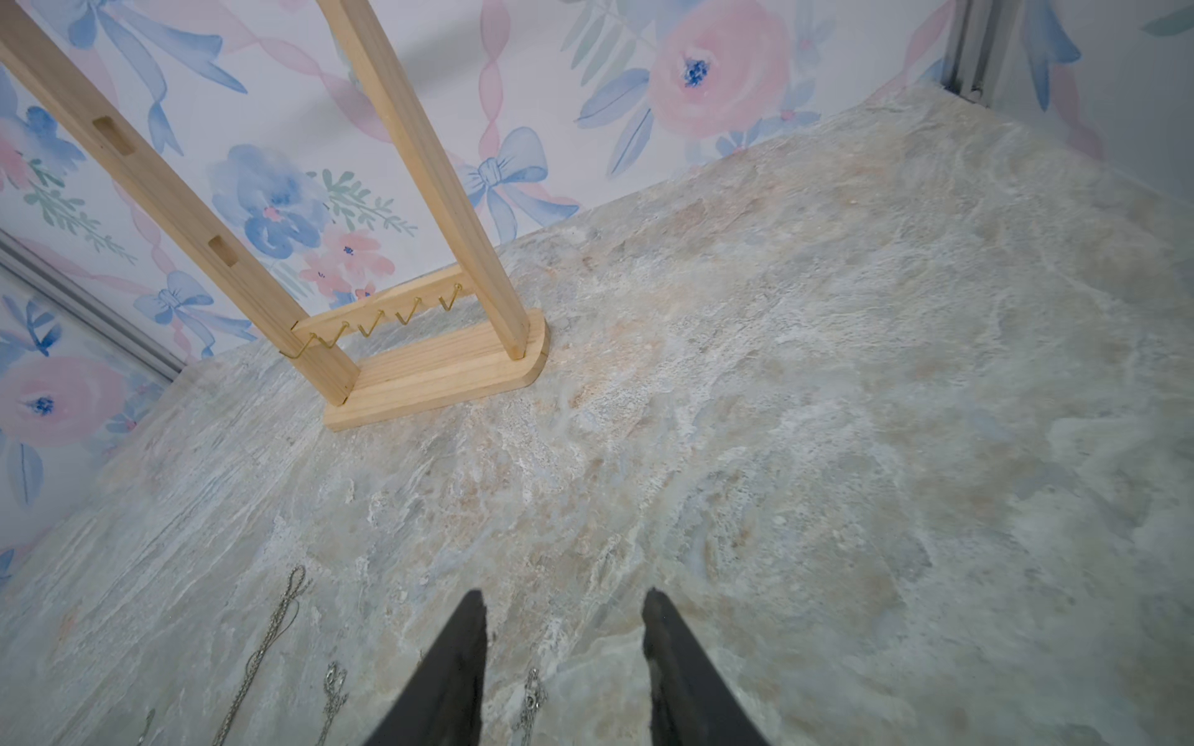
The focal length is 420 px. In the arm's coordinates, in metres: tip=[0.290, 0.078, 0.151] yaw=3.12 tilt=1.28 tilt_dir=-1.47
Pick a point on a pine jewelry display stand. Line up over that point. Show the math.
Pine jewelry display stand: pixel (487, 359)
Where the gripper would land: (688, 723)
Error right in the image ≈ -0.138 m
Error up in the image ≈ 0.259 m
Image right, in the arm's axes = (cos(yaw), sin(yaw)) = (cos(3.12), sin(3.12)) = (-1.000, 0.022)
Image up, in the arm's axes = (-sin(yaw), cos(yaw)) = (-0.022, -1.000)
Move = error right · image right + error up · image up = -0.138 · (-1.000, 0.022) + 0.259 · (-0.022, -1.000) = (0.132, -0.262) m
Goal = tip + move = (0.290, 0.078) + (0.132, -0.262) = (0.422, -0.184) m
Length of the move = √(0.132² + (-0.262)²) = 0.293 m
Lined up to begin with (within 0.02 m)? 0.293 ≥ 0.02, so no
